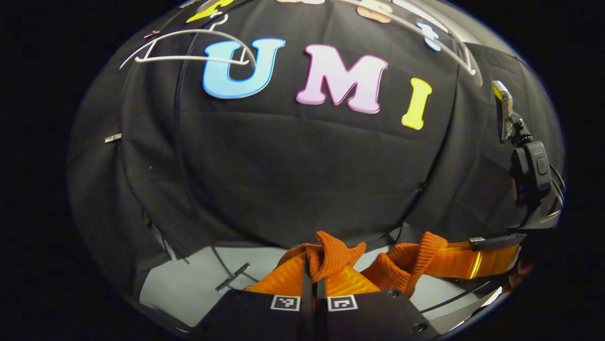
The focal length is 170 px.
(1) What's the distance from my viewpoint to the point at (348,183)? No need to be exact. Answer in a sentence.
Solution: The depth is 74 cm.
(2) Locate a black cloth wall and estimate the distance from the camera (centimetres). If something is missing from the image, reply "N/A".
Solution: (305,161), 67 cm
